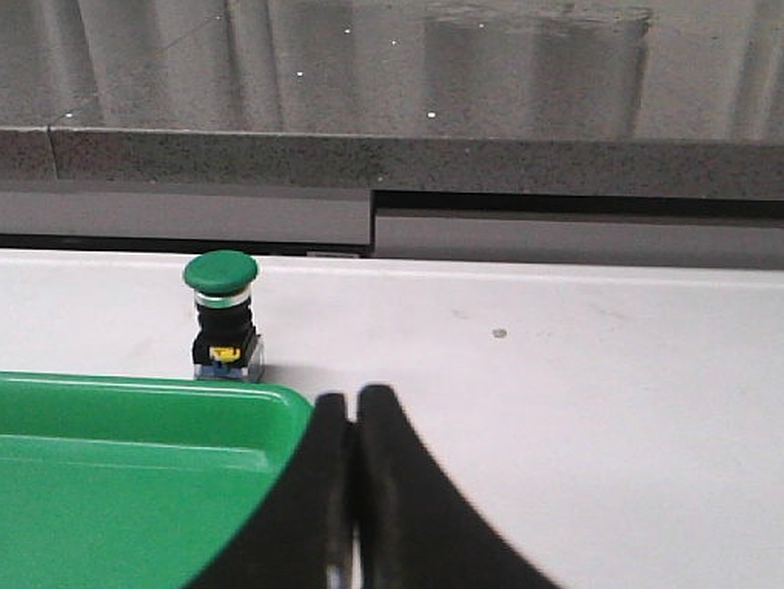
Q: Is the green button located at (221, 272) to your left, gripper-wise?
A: yes
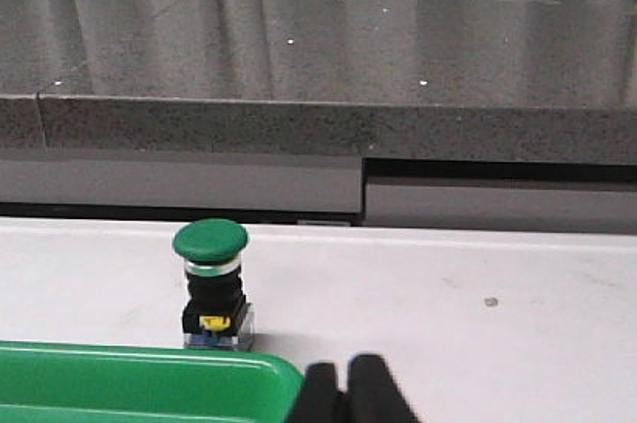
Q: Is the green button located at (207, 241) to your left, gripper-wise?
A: yes
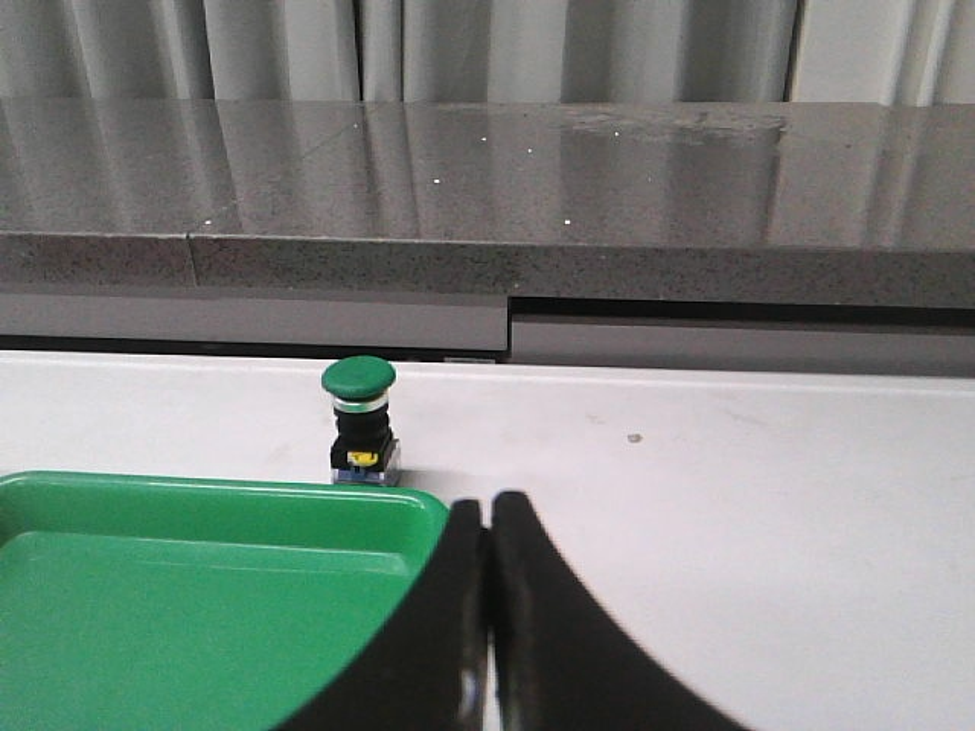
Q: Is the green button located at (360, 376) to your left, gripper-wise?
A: yes
